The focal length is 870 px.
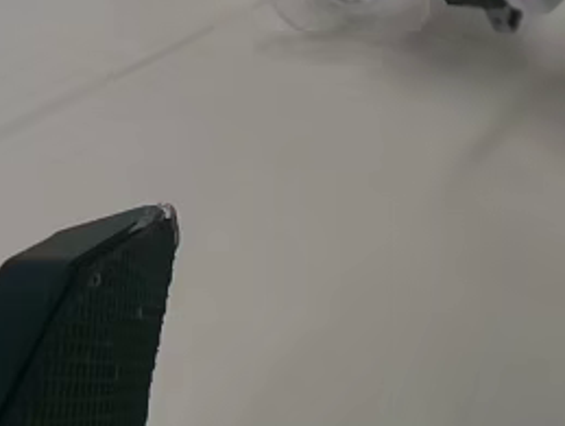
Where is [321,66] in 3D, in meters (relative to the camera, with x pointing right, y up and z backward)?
(0.019, 0.068, -0.398)

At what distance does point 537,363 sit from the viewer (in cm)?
26.4

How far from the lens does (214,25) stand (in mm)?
428

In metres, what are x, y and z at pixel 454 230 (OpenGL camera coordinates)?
(0.064, -0.006, -0.311)

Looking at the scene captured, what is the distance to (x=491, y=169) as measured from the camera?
0.339 meters

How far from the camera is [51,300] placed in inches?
2.97

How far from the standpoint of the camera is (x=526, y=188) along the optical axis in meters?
0.329

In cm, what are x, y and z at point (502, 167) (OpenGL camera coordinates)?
(9.0, 1.9, -33.9)

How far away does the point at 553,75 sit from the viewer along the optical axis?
0.394 meters

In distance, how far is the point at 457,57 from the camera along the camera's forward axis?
1.328 ft

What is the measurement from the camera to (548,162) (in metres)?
0.342

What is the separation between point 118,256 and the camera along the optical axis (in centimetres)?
8.9
